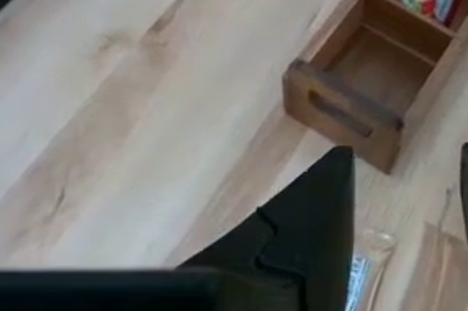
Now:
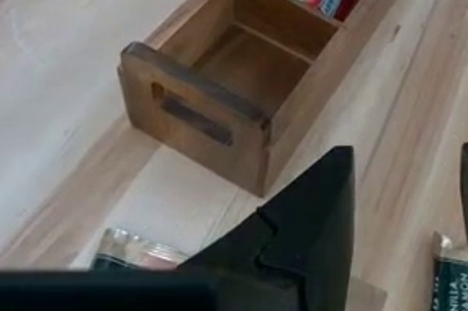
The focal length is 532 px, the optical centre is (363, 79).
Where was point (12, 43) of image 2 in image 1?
[190, 44]
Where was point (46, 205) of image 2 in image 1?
[230, 175]
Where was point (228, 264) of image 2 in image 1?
on the gripper
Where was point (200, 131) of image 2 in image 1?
[344, 125]
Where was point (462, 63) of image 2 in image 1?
out of view
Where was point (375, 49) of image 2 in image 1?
out of view
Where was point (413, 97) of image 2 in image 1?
out of view
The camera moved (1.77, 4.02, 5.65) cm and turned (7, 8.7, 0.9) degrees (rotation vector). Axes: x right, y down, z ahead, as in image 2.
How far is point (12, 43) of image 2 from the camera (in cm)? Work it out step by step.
Match in image 1: (190, 44)
Lens distortion: too large to triangulate
Depth ~ 28.1 cm
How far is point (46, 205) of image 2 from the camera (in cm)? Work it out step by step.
Match in image 1: (230, 175)
Lens distortion: small
Corrected for the turn = (230, 175) rotated by (-7, -8.7, -0.9) degrees = (136, 254)
Disparity in x = 136 - 46 = 90 px
Pixels from centre = 136 - 363 = -227 px
Depth = (focal length * move right - pixels from centre * move ahead) / disparity = (532 * 1.77 - (-227) * 5.65) / 90 = (941.64 - (-1282.55)) / 90 = 2224.19 / 90 = 24.7 cm
